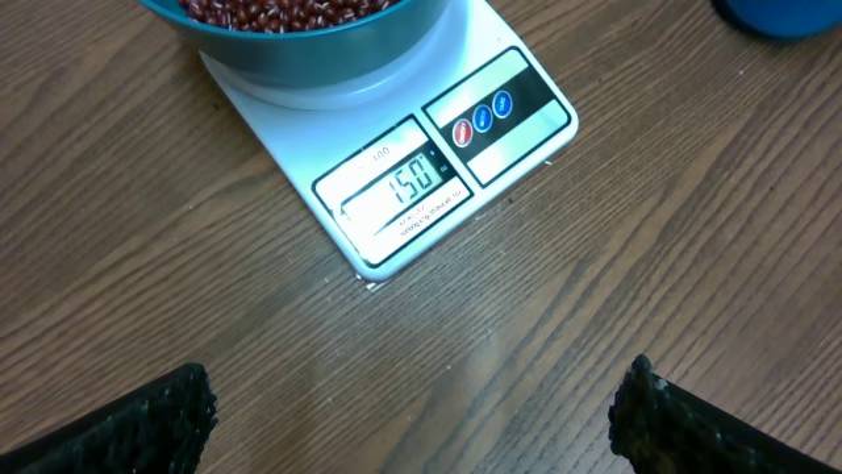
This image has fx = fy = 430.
Say whether the display located at (401,186) is left of the gripper. Yes
Looking down the gripper's axis, how far ahead of the tips is the display located at (401,186) in inches? 5.7 inches
